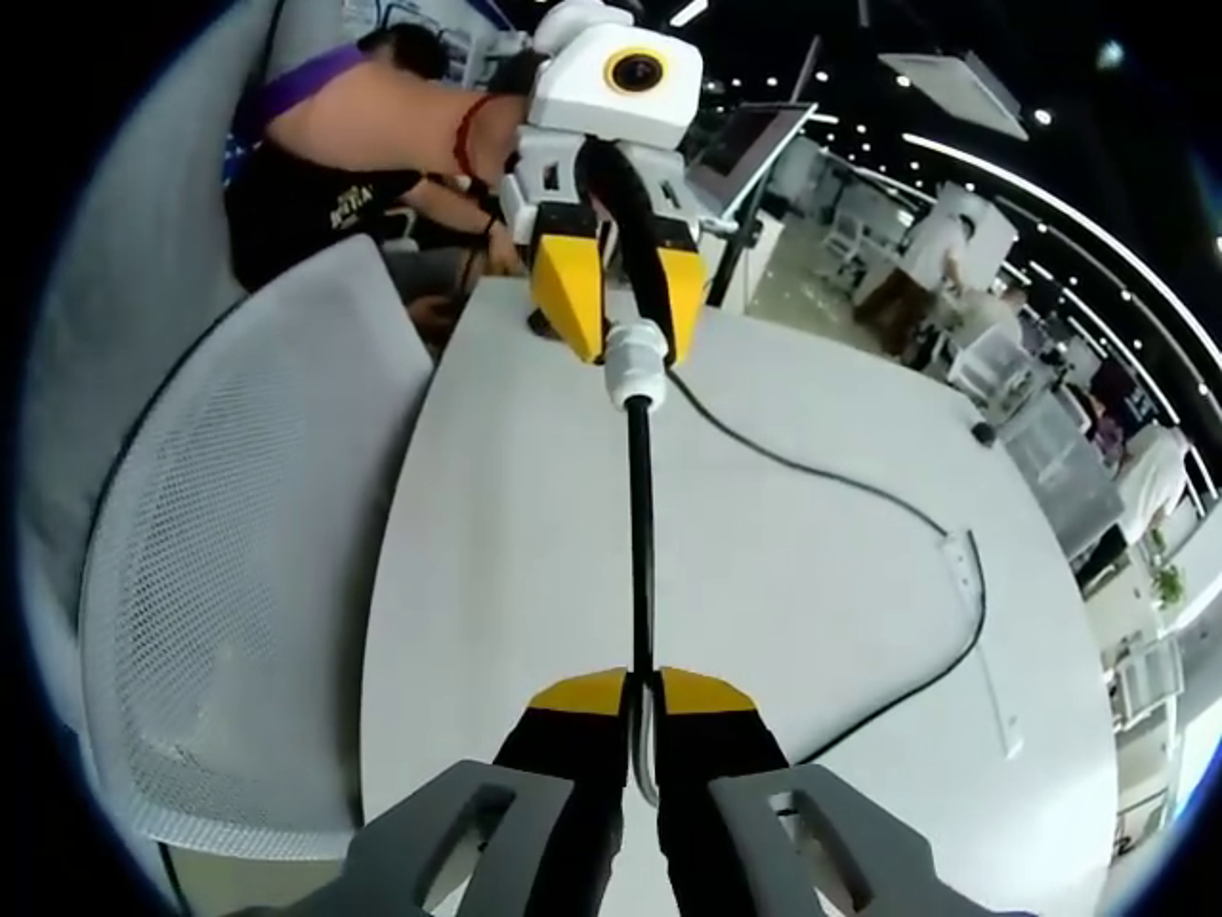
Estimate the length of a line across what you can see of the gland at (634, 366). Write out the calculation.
Real size: about 1.9 cm
Opposite edges: (602, 368), (665, 365)
Size in the image = sqrt((665 - 602)^2 + (368 - 365)^2) = 63 px
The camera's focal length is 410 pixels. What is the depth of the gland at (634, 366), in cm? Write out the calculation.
Distance = focal length * real size / size in the image = 410 * 1.9 / 63 = 12.4 cm
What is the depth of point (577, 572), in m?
0.276
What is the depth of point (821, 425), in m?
0.473
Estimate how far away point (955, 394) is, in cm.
78.1
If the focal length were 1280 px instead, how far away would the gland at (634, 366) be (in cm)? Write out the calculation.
Distance = focal length * real size / size in the image = 1280 * 1.9 / 63 = 38.6 cm
